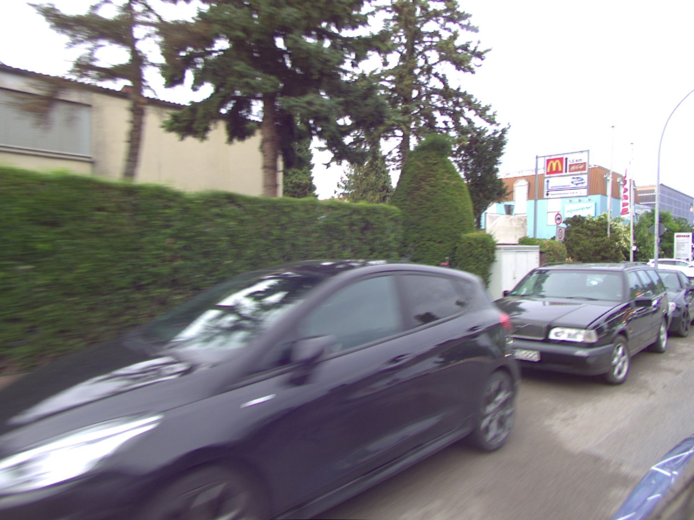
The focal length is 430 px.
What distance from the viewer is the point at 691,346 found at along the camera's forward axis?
7.68 meters

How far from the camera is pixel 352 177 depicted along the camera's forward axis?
125 ft

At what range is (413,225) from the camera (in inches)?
396

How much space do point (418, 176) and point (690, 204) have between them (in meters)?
87.7

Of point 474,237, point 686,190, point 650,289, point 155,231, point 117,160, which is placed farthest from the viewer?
point 686,190

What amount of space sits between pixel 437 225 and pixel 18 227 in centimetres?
787

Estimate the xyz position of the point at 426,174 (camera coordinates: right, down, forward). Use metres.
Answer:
(1.85, -1.93, 10.24)

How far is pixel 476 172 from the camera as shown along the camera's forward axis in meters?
14.3

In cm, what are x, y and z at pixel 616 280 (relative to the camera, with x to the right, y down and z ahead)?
(411, 29, 688)

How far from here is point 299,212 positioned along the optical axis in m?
6.49

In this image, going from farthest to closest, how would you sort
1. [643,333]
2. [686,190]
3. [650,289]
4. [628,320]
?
[686,190], [650,289], [643,333], [628,320]

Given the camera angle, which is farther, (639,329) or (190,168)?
(190,168)

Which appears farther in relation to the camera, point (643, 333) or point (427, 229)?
point (427, 229)

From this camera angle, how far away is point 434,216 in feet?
32.4

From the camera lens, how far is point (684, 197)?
2878 inches

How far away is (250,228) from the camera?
589cm

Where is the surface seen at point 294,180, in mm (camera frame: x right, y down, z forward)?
(-2849, -4129, 22835)

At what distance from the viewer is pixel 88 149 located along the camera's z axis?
41.8ft

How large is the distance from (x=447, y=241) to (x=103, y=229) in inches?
286

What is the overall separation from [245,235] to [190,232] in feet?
2.59

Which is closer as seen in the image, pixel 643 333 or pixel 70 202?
pixel 70 202

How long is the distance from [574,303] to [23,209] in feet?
20.9

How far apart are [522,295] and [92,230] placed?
5.71 meters
